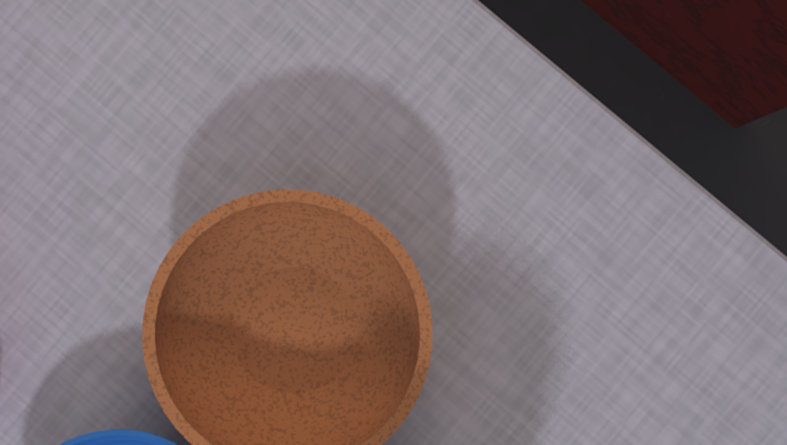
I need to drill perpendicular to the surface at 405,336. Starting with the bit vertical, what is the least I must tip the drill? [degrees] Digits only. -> 57
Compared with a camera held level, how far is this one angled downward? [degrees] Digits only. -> 88
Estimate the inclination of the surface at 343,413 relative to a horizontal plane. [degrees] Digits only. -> 41
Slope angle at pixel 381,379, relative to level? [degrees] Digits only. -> 46
